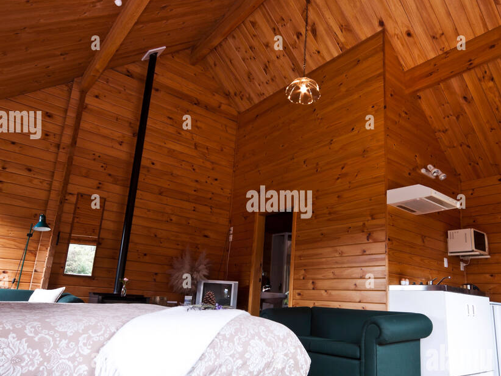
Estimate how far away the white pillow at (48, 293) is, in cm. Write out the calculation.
Edges: (29, 297), (61, 294)
Physical size ~ 31.3 cm
Apparent size = sqrt((61 - 29)**2 + (297 - 294)**2) = 32 px
Focal length ~ 370 px
Distance from the camera = focal length * physical size / apparent size = 370 * 31.3 / 32 = 361.9 cm
